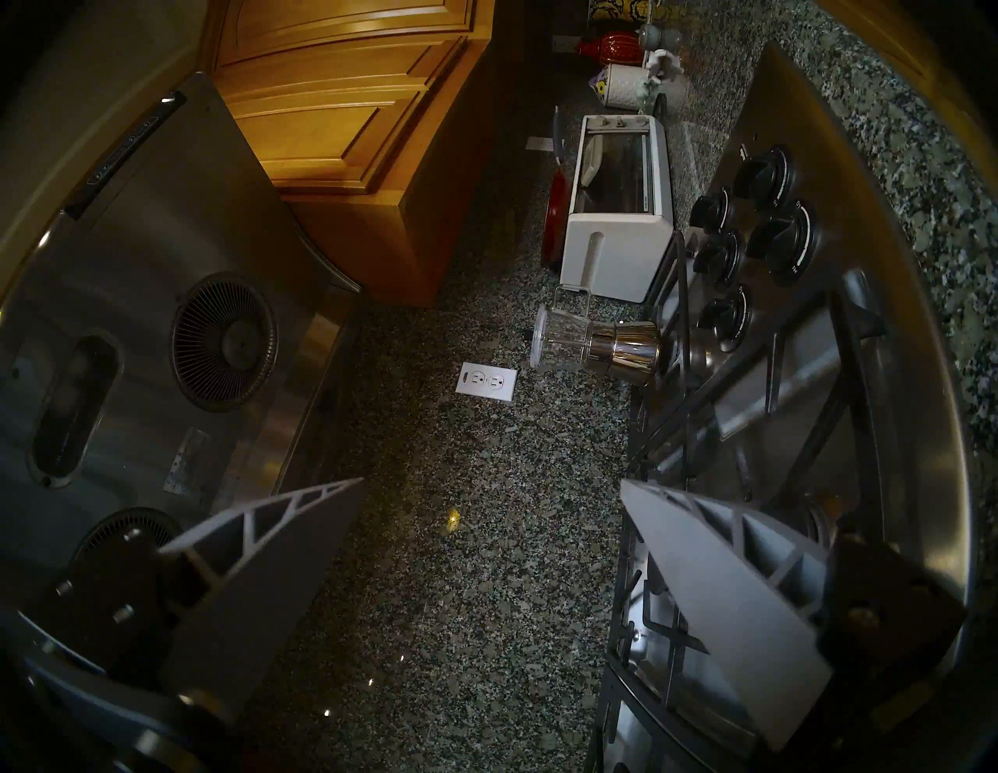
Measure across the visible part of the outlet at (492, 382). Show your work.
True size ≈ 11.3 cm
Endpoints: (459, 376), (514, 386)
Size in pixels = √((514 - 459)² + (386 - 376)²) = 56 px
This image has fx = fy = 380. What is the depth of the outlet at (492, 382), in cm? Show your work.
Distance = focal length · true size / size in pixels = 380 · 11.3 / 56 = 76.7 cm
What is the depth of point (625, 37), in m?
1.111
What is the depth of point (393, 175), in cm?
63.1
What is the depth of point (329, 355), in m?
0.748
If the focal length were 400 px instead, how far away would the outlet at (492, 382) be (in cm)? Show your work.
Distance = focal length · true size / size in pixels = 400 · 11.3 / 56 = 80.7 cm
